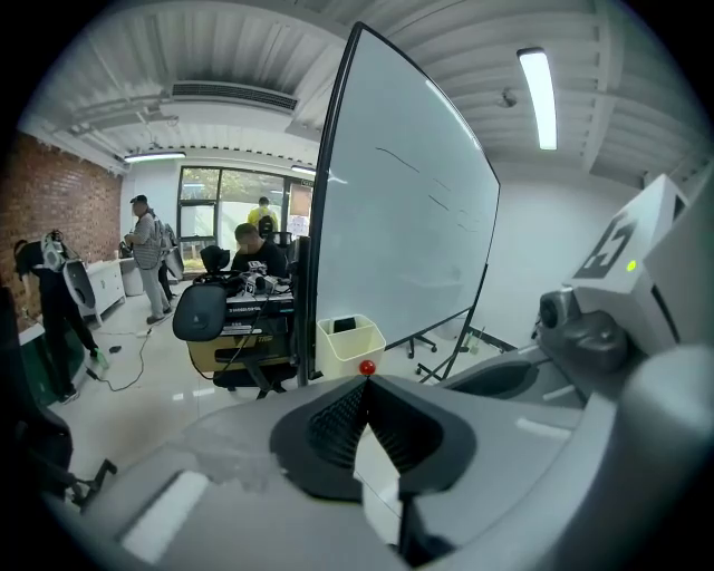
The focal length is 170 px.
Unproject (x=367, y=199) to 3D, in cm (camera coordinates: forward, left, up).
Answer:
(31.9, -1.7, 17.8)

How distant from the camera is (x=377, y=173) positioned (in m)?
0.311

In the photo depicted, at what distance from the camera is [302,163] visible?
325.0cm

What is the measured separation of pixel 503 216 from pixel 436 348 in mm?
1943

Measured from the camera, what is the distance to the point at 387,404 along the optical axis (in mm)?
78

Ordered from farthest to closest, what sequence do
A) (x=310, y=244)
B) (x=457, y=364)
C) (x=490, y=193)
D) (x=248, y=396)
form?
(x=457, y=364) → (x=248, y=396) → (x=490, y=193) → (x=310, y=244)

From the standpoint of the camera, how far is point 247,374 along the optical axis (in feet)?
2.319

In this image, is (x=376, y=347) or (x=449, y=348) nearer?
(x=376, y=347)

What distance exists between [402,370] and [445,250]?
1312 mm

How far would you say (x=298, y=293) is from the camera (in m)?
0.288

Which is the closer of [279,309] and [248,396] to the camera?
[279,309]

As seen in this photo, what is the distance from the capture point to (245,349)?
26.23 inches

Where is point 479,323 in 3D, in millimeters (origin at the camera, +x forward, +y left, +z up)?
(2133, -1754, -552)

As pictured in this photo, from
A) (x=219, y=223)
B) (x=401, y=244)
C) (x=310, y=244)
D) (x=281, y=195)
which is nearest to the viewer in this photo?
(x=310, y=244)

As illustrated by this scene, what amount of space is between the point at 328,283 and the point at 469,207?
2.249 feet

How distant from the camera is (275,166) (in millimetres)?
3028

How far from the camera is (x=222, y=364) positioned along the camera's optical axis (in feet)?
2.102

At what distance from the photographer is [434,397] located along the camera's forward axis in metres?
0.067

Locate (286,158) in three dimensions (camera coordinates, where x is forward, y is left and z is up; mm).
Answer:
(3050, 1625, 2844)

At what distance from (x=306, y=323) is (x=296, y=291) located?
0.067 m

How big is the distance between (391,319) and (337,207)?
339mm

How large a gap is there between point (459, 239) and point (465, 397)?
2.310 ft

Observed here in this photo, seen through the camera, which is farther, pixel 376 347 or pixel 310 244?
pixel 376 347
